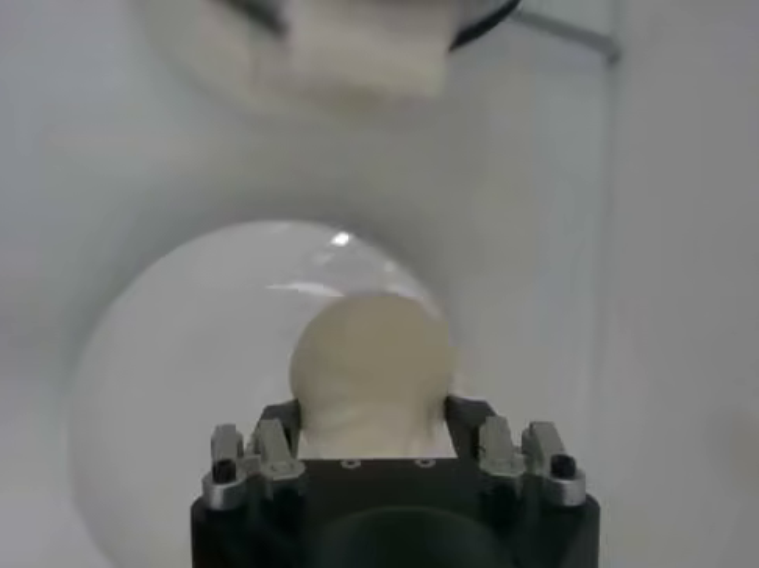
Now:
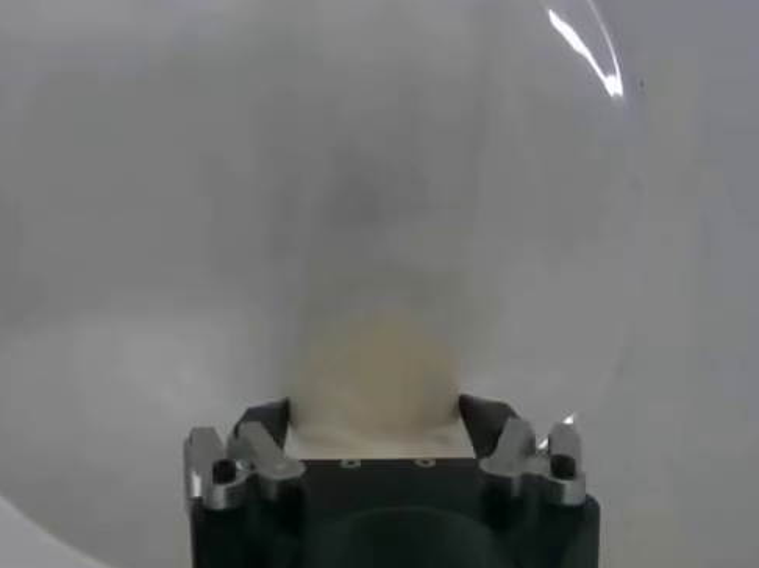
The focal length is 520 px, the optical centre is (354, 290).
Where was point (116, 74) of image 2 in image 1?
[181, 336]
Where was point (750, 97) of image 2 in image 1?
[543, 341]
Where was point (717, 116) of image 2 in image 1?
[522, 351]
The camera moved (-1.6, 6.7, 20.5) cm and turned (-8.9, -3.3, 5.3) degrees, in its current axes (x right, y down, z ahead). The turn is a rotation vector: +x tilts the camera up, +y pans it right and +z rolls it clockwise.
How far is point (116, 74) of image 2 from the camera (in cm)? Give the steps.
Same point in image 1: (181, 336)
Lens distortion: small
Without the rotation = (181, 336) rotated by (8.9, 3.3, -5.3) degrees = (215, 269)
Disparity in y = 269 - 74 = 195 px
Pixels from centre = 269 - 290 = -21 px
Depth = (focal length * move down - pixels from centre * move ahead) / disparity = (520 * 6.7 - (-21) * 20.5) / 195 = (3484 - (-430.5)) / 195 = 3914.5 / 195 = 20.1 cm
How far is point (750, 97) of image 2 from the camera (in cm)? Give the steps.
Same point in image 1: (543, 341)
Lens distortion: small
Without the rotation = (543, 341) rotated by (8.9, 3.3, -5.3) degrees = (578, 241)
Disparity in x = 578 - 750 = -172 px
Pixels from centre = 578 - 354 = 224 px
Depth = (focal length * move right - pixels from centre * move ahead) / disparity = (520 * (-1.6) - 224 * 20.5) / (-172) = (-832 - 4592) / (-172) = -5424 / (-172) = 31.5 cm
